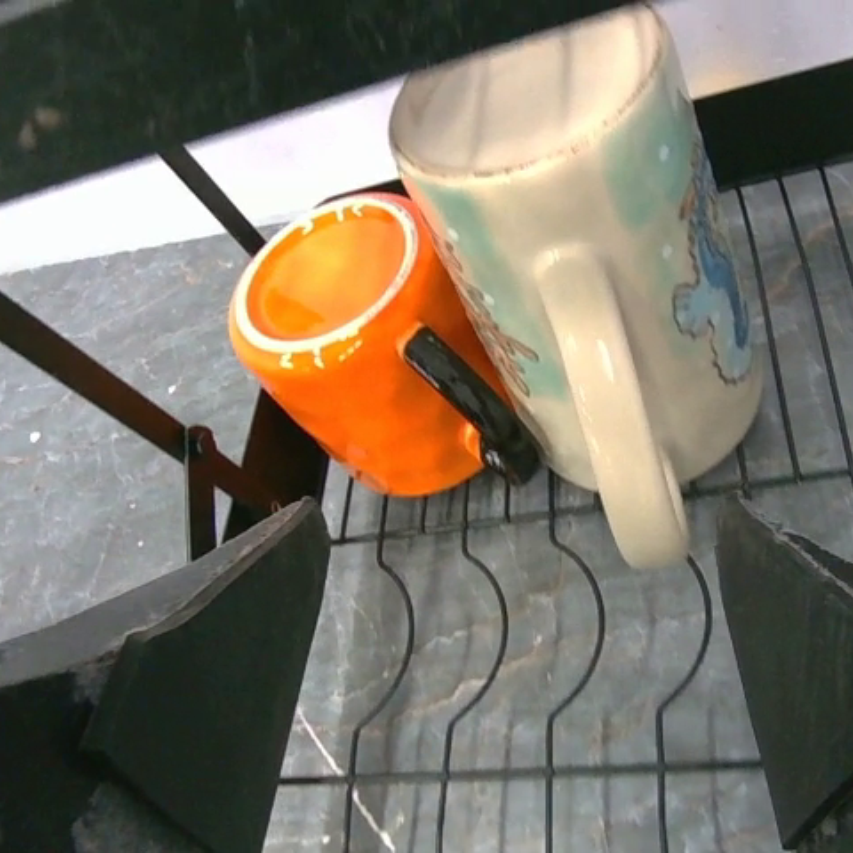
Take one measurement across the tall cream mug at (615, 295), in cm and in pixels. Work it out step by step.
True span ≈ 7.6 cm
Edges: (481, 337), (732, 259)
Span in pixels = sqrt((732 - 481)^2 + (337 - 259)^2) = 263 px
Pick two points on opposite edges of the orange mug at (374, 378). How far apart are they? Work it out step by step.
True span ≈ 11.3 cm
Edges: (296, 219), (431, 492)
Span in pixels = sqrt((431 - 296)^2 + (492 - 219)^2) = 305 px
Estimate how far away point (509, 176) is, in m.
0.17
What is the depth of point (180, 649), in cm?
8.5
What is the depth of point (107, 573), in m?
0.38
